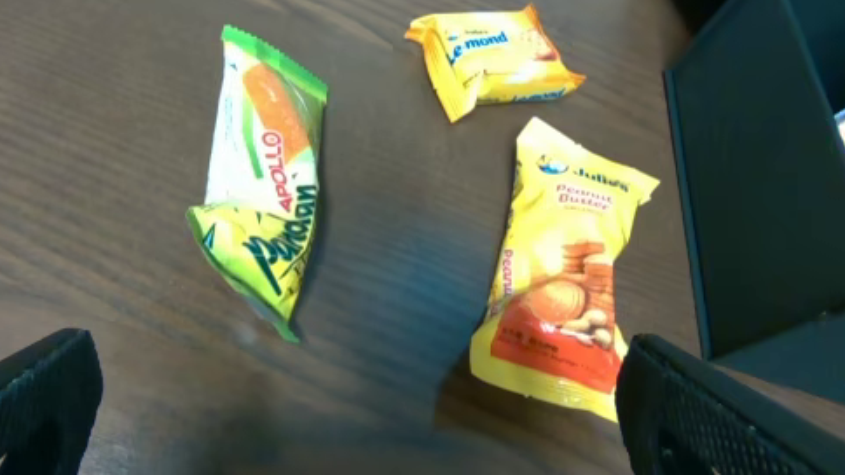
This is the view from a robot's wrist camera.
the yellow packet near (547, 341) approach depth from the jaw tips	8 centimetres
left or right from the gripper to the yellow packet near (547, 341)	right
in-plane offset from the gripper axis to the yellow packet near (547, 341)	right: 7 centimetres; down: 7 centimetres
